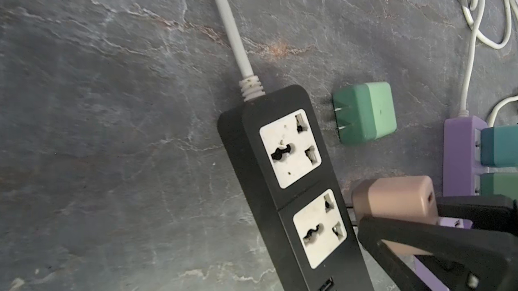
Q: Which way must the camera pan, left or right, for the green plug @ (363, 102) to leave the frame without ever passing the middle?
A: left
Q: If each half of the frame held a separate inventory, which half's inventory, right or left, would be missing the green plug?
A: left
